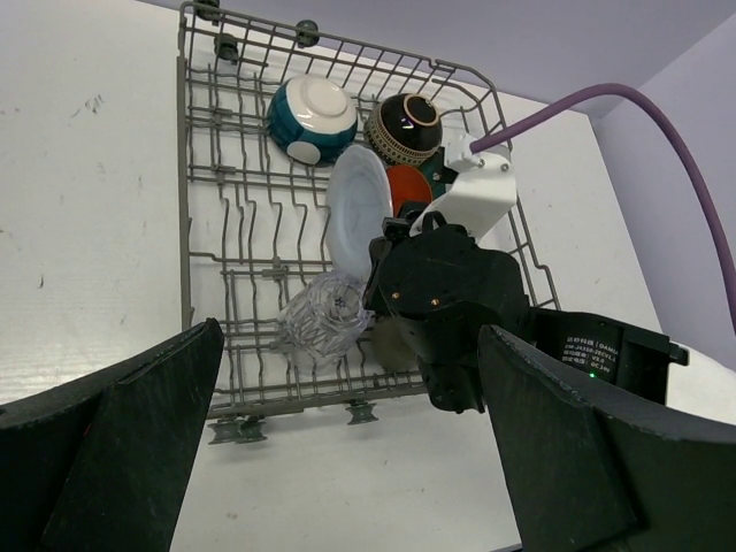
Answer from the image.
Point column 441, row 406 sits 29.4cm from the camera.
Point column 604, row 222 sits 80.1cm from the camera.
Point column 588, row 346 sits 24.8cm from the camera.
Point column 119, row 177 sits 48.3cm from the camera.
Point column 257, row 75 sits 60.0cm from the camera.
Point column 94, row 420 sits 8.2cm from the camera.
